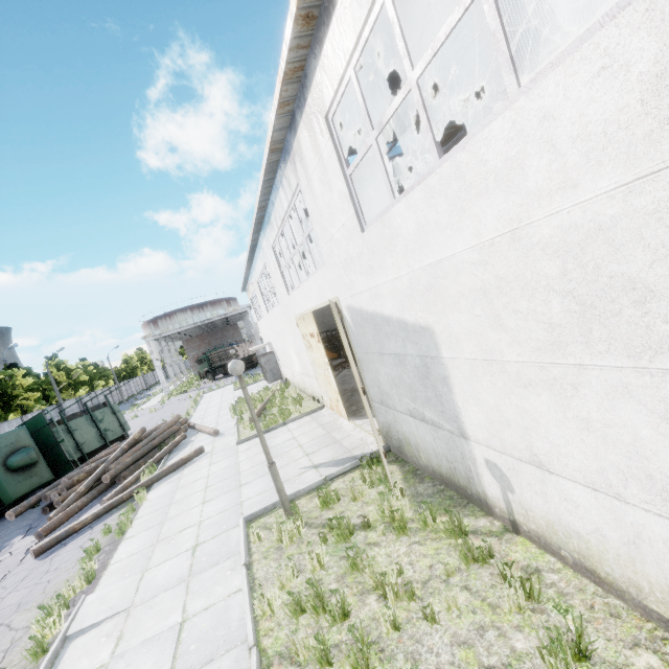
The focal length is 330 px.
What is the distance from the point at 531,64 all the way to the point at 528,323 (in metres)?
11.0

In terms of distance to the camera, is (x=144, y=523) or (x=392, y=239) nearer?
(x=392, y=239)

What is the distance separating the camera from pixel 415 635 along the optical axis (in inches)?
149

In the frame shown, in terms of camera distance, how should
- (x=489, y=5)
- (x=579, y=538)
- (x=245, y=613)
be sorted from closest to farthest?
1. (x=489, y=5)
2. (x=579, y=538)
3. (x=245, y=613)

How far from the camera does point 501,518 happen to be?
16.2 ft

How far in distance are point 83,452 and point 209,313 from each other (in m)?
27.4

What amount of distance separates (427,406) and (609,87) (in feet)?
15.4

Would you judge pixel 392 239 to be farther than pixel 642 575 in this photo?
Yes

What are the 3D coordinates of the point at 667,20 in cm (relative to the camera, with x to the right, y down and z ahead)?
(184, -174, 185)

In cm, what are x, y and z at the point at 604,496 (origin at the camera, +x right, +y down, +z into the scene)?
(259, 155, 321)

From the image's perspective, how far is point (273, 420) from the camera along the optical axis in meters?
14.0

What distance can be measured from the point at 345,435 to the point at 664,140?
375 inches

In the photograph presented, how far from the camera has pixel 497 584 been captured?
159 inches

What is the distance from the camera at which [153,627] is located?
5.20 m

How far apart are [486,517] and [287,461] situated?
6.04m

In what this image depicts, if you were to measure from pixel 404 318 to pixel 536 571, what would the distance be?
3731mm

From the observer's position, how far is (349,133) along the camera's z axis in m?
9.12

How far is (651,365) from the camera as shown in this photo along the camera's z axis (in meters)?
2.48

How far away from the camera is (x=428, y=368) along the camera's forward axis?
5.43m

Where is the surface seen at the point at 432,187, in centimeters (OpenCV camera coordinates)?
(116, -174, 397)

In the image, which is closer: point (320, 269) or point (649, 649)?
point (649, 649)

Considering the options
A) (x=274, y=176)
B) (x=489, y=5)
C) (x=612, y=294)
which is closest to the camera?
(x=612, y=294)

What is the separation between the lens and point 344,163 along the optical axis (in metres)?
5.85
